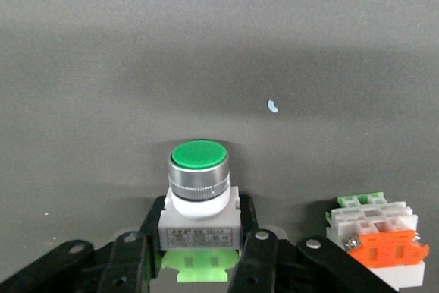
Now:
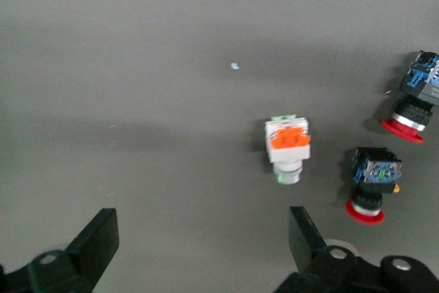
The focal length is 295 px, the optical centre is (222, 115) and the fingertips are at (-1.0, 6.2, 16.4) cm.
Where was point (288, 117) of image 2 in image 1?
[371, 198]
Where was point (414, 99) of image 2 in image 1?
out of view
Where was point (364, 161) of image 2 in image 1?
out of view
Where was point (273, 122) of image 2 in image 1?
[346, 211]
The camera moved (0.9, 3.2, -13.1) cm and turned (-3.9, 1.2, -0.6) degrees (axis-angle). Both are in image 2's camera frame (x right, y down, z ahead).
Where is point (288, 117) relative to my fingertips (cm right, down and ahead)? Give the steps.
Match in image 1: (371, 198)
Lens distortion: small
Without the rotation = (371, 198) rotated by (3.9, -1.2, 0.6) degrees = (360, 177)
Shift in x = 360 - 288 = 72 px
Pixels from centre = 360 - 222 = 138 px
Depth = (focal length × move right - pixels from centre × move ahead) / shift = (295 × 0.9 - 138 × (-13.1)) / 72 = (265.5 - (-1807.8)) / 72 = 2073.3 / 72 = 28.8 cm
Right of the camera = (x - centre x) × depth / focal length = (288 - 222) × 28.8 / 295 = 6.4 cm
Down from the camera = (y - centre y) × depth / focal length = (117 - 115) × 28.8 / 295 = 0.2 cm
From the fingertips = (right, down, depth) - fingertips = (6.4, 0.2, 28.8) - (-1.0, 6.2, 16.4) = (7.4, -6.0, 12.4) cm
Between the fingers? no
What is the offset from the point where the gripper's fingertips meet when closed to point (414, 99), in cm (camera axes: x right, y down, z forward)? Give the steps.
Match in image 1: out of view, so can't triangulate
Depth by eye ≈ 26.4 cm
Right of the camera = (x - centre x) × depth / focal length = (414 - 222) × 26.4 / 295 = 17.2 cm
Down from the camera = (y - centre y) × depth / focal length = (99 - 115) × 26.4 / 295 = -1.4 cm
From the fingertips = (right, down, depth) - fingertips = (17.2, -1.4, 26.4) - (-1.0, 6.2, 16.4) = (18.2, -7.6, 10.0) cm
Between the fingers? no
